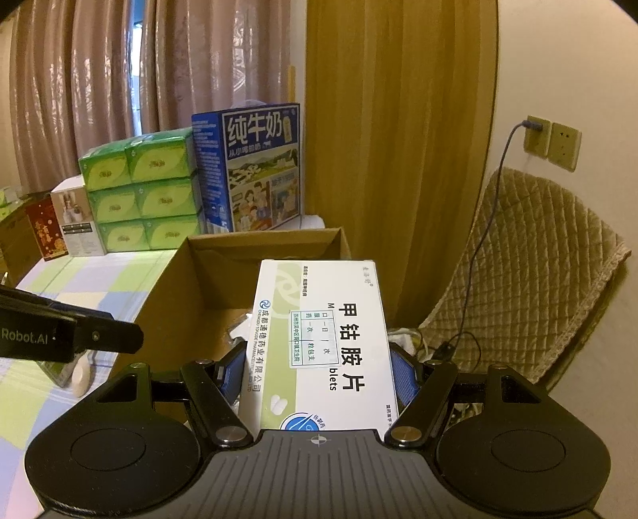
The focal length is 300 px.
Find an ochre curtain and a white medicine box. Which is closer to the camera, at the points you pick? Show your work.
Ochre curtain: at (398, 119), depth ≈ 60.9 cm
White medicine box: at (319, 339), depth ≈ 12.9 cm
Depths: 12.9 < 60.9
Answer: white medicine box
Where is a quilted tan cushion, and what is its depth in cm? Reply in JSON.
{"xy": [538, 271], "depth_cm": 47.2}
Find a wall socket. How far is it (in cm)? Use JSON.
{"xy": [536, 135], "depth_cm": 47.3}
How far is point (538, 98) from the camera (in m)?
0.438
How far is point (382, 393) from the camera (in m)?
0.111
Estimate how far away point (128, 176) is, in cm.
47.9
